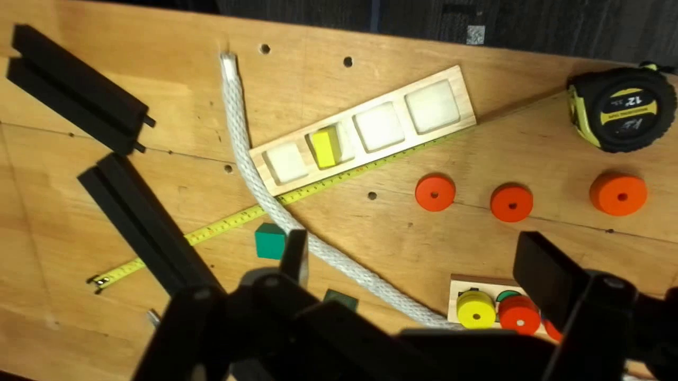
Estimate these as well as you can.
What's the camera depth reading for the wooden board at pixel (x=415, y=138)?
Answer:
From the viewpoint of this photo, the wooden board at pixel (x=415, y=138) is 354 millimetres away.
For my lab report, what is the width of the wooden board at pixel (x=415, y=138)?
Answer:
The real-world width of the wooden board at pixel (x=415, y=138) is close to 54 millimetres.
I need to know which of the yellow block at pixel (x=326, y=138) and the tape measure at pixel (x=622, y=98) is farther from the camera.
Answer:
Comparing the tape measure at pixel (x=622, y=98) and the yellow block at pixel (x=326, y=138), the more distant object is the yellow block.
